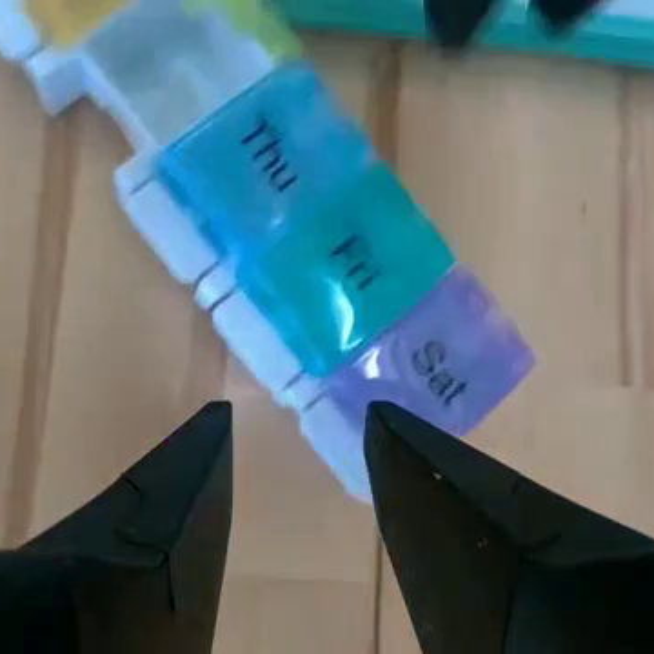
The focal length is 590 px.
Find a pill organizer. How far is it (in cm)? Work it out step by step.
Position in the image: (278, 218)
Edges: (161, 258), (344, 115)
Size in the image = √((344 − 161)² + (258 − 115)²) = 232 px
Real size ≈ 5.4 cm
Depth = focal length × real size ÷ size in the image = 590 × 5.4 ÷ 232 = 13.7 cm
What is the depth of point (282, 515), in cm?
15.7
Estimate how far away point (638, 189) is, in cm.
18.8
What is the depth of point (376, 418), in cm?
10.0
